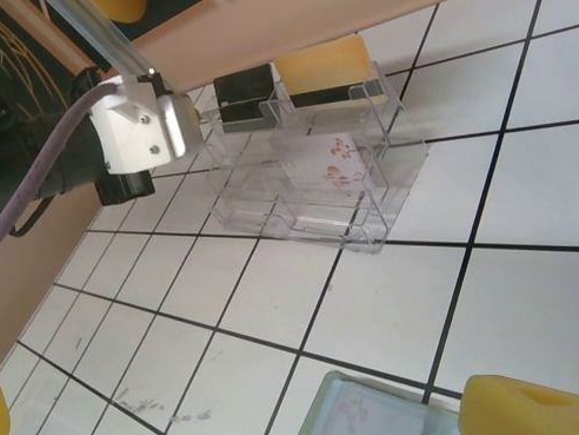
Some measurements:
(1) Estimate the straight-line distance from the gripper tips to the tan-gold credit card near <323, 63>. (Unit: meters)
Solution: around 0.311m
